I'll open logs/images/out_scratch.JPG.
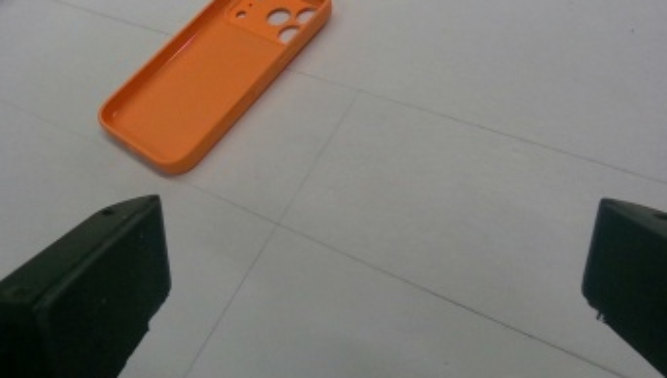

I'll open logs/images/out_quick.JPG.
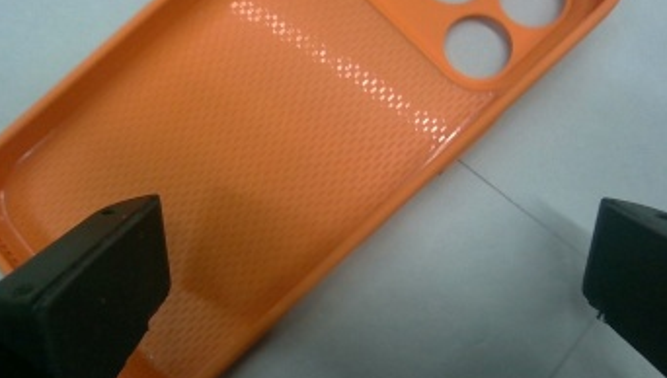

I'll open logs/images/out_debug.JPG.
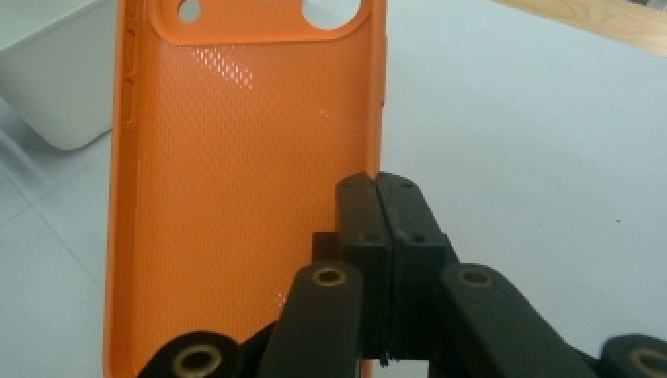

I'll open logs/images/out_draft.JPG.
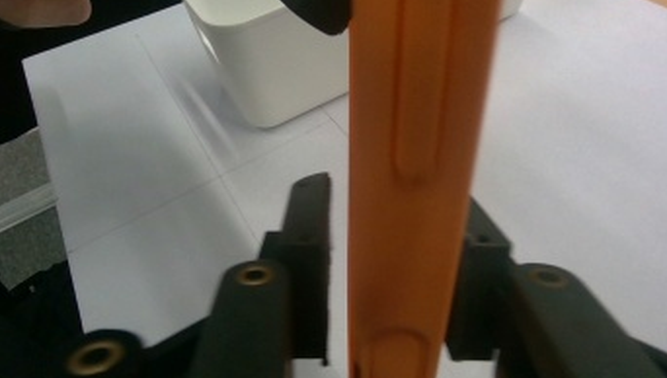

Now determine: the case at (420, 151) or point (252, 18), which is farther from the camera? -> I'd go with point (252, 18).
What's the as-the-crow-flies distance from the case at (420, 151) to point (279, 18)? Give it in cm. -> 22.1cm or so.
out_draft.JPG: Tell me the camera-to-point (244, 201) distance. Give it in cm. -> Depth: 28.1cm.
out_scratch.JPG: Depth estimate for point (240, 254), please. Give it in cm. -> Roughly 20.7cm from the viewpoint.
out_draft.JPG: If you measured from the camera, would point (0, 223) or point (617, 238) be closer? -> That would be point (617, 238).
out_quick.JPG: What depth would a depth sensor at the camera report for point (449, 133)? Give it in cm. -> It's 10.5cm away.
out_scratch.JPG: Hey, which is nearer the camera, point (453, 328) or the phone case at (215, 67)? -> The closer one is point (453, 328).
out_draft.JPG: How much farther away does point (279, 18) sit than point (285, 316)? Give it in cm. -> Something like 18.5cm.
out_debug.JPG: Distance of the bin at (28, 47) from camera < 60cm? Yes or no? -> yes
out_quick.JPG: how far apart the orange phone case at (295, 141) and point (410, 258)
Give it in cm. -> Somewhere around 4.0cm.
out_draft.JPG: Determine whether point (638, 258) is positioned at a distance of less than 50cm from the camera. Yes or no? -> yes
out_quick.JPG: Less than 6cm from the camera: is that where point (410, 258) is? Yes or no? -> no
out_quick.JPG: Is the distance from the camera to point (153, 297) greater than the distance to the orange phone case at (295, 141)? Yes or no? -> no
